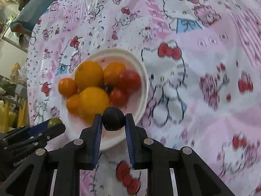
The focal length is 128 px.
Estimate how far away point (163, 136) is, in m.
0.150
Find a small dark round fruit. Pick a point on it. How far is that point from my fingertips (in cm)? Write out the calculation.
Where the fingertips would meet: at (114, 120), depth ≈ 12.9 cm
Small dark round fruit: at (113, 118), depth ≈ 11.8 cm
Ahead = object depth - fingertip depth = 11.8 - 12.9 = -1.1 cm
Right of the fingertips ≈ -0.1 cm
Down from the fingertips ≈ -0.5 cm
Distance = √(ahead² + right² + down²) = √((-1.1)² + (-0.1)² + (-0.5)²) = 1.2 cm
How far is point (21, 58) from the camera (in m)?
2.100
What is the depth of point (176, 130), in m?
0.144
